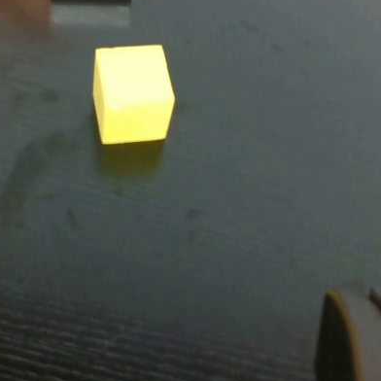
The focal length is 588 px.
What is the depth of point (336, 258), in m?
0.300
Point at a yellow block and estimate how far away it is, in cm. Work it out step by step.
Pixel: (132, 92)
Edge pixels: (130, 45), (136, 142)
Size in the image = √((136 - 130)² + (142 - 45)²) = 97 px
True size ≈ 5.1 cm
Distance from the camera = focal length × true size / size in the image = 588 × 5.1 / 97 = 30.9 cm
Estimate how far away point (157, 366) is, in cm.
26.3
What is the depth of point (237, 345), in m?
0.272
